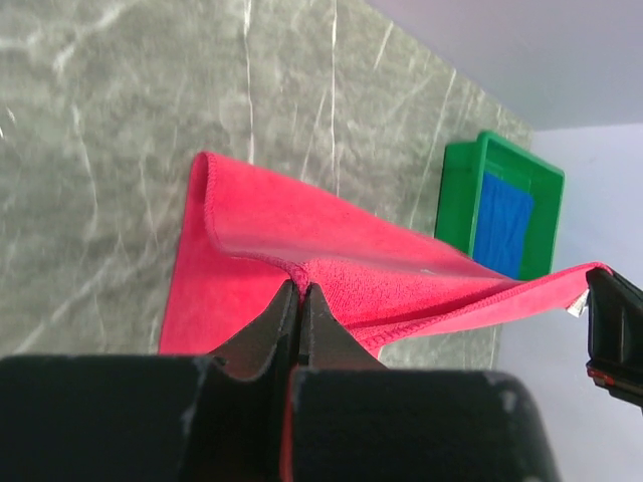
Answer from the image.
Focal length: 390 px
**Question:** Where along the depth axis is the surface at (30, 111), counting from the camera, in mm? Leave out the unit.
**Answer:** 228

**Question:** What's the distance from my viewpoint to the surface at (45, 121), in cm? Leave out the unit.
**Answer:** 23.3

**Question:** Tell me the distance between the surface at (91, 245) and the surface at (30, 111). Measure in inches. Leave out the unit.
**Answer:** 3.4

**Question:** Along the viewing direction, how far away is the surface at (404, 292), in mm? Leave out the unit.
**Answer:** 226

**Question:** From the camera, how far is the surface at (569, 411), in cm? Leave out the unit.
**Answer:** 72.6

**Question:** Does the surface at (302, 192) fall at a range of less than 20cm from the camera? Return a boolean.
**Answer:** false

